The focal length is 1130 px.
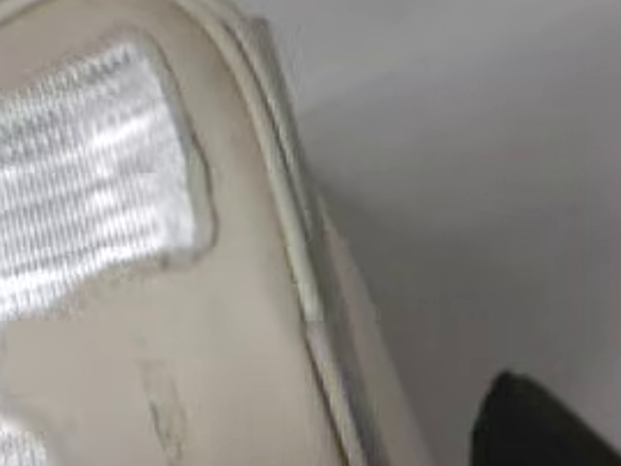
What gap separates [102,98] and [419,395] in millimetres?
156

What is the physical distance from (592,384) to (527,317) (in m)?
0.024

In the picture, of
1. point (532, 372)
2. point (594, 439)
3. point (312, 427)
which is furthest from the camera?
point (532, 372)

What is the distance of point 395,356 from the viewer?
32.0cm

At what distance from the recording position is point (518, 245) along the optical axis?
319 mm

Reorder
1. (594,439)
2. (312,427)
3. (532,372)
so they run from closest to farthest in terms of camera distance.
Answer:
(594,439)
(312,427)
(532,372)

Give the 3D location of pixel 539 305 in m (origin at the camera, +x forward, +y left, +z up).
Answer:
(0.315, -0.062, -0.020)

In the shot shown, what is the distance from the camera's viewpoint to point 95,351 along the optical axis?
7.25 inches

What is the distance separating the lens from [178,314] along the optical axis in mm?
182

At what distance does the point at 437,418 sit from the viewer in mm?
315

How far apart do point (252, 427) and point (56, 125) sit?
0.208 ft

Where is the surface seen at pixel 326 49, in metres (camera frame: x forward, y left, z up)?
(0.339, -0.005, 0.055)

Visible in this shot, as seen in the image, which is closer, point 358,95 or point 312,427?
point 312,427

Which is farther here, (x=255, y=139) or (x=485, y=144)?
(x=485, y=144)

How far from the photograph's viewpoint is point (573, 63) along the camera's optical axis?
1.066 ft

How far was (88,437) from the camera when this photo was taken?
0.596ft

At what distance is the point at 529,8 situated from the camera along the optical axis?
1.082 ft

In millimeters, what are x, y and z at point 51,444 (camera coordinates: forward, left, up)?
(183, 42, -35)

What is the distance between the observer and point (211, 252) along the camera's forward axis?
0.183 m

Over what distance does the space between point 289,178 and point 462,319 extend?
0.145 m

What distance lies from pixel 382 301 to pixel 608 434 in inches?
2.74

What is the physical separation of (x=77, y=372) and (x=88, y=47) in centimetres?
5.7

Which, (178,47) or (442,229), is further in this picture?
(442,229)
